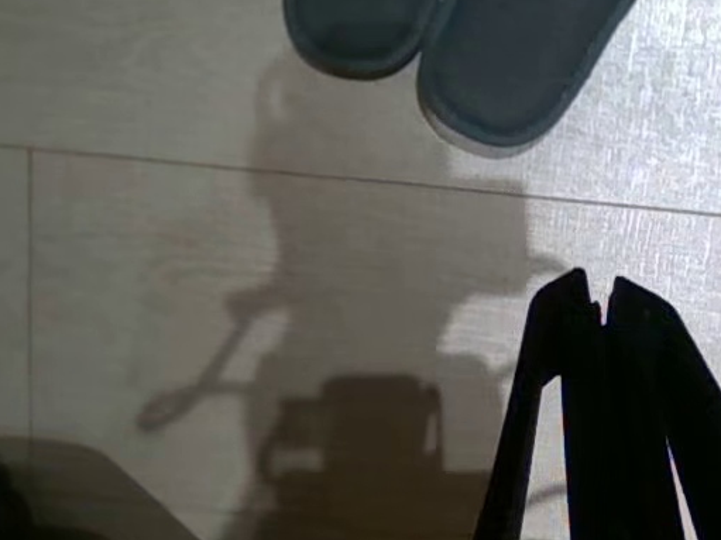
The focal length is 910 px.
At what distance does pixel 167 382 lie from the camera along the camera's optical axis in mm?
537

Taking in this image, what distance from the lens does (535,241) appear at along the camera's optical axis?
0.49 m

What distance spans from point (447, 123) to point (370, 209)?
0.208 ft

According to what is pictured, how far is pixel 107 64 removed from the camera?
1.710 feet

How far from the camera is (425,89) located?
0.47 m

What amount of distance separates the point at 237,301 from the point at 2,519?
0.17 m

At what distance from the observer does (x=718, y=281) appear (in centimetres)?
46.9

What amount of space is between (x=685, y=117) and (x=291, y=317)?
0.24m

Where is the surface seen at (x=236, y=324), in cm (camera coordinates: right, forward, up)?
(-6.6, 52.5, -3.1)

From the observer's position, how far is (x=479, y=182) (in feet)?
1.61

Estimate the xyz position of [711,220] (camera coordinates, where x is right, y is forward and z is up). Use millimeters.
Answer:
(188, 467, 28)

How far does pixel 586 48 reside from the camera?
45.3 cm

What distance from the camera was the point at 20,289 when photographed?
0.55 m

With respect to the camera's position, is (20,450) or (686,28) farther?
(20,450)

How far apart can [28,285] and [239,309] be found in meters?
0.12

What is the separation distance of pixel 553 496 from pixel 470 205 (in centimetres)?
16.8

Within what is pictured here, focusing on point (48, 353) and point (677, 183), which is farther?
point (48, 353)

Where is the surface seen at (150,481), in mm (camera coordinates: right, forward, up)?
(-118, 546, -122)

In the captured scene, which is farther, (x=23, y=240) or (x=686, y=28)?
(x=23, y=240)

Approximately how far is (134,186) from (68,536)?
0.21 m

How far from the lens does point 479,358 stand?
500 mm
